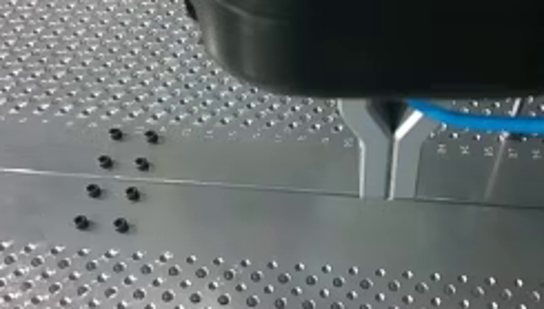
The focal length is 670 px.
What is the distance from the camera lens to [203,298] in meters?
0.487

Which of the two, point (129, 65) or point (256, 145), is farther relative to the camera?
point (129, 65)

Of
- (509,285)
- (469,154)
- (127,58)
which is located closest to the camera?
(509,285)

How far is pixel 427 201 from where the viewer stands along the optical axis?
1.740 feet

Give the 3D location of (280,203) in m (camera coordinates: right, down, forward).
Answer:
(0.007, 0.039, 0.535)

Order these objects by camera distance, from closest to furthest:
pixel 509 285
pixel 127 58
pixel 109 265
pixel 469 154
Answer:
pixel 509 285 → pixel 109 265 → pixel 469 154 → pixel 127 58

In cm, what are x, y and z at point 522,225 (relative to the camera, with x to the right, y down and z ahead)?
(19.5, 5.5, 51.0)

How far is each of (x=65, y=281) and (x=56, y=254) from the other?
26mm

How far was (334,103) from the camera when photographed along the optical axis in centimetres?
60.2

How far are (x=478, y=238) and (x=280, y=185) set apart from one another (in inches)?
6.35

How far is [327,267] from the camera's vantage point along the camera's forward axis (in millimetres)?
498

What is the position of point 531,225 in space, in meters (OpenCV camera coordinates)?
(0.202, 0.055, 0.509)

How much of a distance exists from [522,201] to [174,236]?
275 mm

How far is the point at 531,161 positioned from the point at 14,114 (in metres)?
0.446

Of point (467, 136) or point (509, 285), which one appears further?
point (467, 136)

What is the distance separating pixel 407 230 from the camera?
0.513 meters

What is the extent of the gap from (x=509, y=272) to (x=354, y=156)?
15.7cm

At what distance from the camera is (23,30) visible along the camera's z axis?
686 millimetres

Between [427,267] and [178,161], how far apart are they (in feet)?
0.724

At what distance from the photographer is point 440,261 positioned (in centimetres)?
49.4

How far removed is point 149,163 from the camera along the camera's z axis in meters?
0.569

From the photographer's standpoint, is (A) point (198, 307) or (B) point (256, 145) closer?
(A) point (198, 307)

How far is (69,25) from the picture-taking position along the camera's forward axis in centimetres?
68.9
